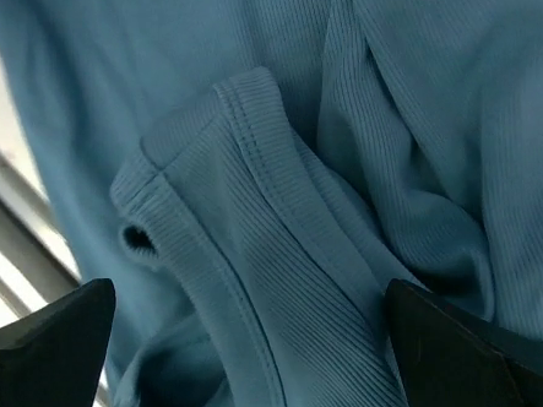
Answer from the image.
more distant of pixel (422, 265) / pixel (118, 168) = pixel (118, 168)
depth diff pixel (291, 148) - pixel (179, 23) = -3.0 centimetres
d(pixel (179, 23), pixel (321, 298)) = 12.0 centimetres
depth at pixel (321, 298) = 15.0 centimetres
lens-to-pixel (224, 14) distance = 18.7 centimetres
